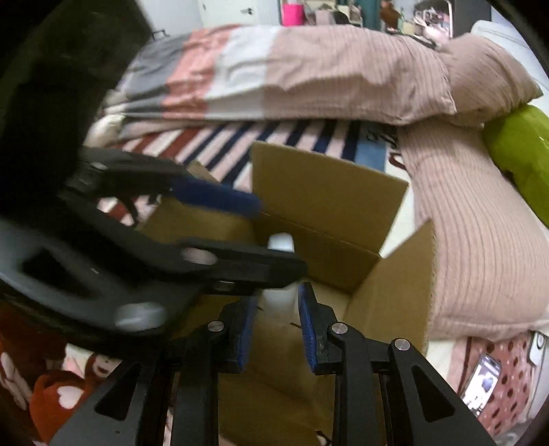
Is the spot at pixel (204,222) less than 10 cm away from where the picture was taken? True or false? False
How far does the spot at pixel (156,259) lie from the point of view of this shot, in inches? 2.0 in
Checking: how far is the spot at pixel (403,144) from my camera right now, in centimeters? 38.8 cm
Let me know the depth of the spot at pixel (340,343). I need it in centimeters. 6.8 cm
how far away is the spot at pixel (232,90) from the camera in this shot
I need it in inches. 16.8 in
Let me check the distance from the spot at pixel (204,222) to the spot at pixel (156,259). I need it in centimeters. 13.3 cm
